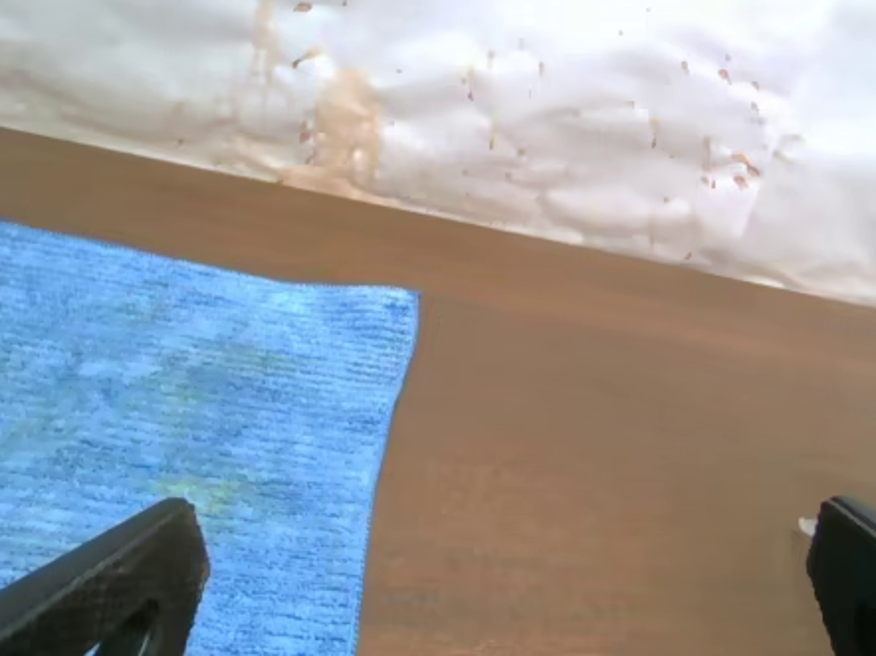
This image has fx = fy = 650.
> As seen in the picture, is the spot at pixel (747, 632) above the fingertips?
No.
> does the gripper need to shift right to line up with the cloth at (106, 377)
No.
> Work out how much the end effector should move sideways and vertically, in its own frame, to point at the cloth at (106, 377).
Left by 0.217 metres, down by 0.112 metres.
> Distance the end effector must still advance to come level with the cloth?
0.199 metres.
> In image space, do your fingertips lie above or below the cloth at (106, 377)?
Below.
